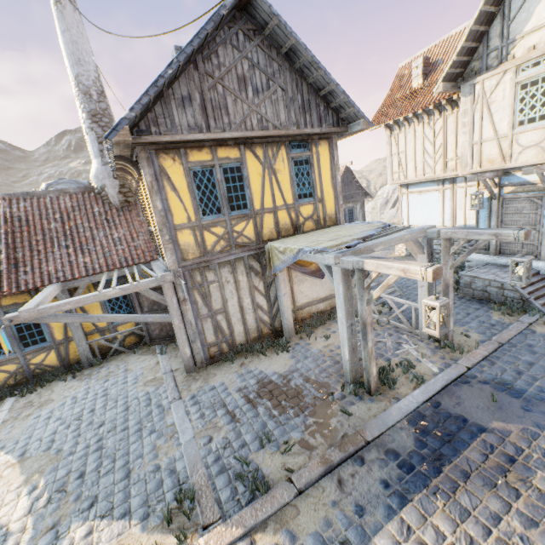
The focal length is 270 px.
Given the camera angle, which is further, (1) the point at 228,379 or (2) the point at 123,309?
(2) the point at 123,309

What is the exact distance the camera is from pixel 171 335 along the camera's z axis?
955cm

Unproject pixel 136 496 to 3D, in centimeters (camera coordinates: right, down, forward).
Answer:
(-223, 367, 447)

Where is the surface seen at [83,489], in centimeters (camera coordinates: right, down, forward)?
(-330, 377, 474)

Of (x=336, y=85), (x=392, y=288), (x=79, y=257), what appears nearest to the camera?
(x=336, y=85)

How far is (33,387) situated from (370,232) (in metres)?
10.4

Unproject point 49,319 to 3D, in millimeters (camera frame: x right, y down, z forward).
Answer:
(-4868, 1033, 5957)

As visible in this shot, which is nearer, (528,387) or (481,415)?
(481,415)

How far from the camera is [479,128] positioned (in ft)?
30.5

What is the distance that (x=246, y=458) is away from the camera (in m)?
4.80

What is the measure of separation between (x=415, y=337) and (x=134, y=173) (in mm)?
8689

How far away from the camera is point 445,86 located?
31.3 feet

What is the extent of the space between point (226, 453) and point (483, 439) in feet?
14.3

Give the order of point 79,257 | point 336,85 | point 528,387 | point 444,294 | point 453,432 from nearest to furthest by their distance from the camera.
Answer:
1. point 453,432
2. point 528,387
3. point 444,294
4. point 336,85
5. point 79,257

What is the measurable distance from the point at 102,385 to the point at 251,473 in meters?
5.54

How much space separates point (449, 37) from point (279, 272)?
13.7 metres

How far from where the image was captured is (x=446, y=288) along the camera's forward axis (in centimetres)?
648

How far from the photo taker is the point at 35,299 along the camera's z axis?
6.34 m

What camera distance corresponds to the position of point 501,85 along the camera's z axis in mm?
8500

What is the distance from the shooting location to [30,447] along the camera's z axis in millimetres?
5895

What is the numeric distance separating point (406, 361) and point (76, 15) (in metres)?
14.6

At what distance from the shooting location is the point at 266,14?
6.37 metres
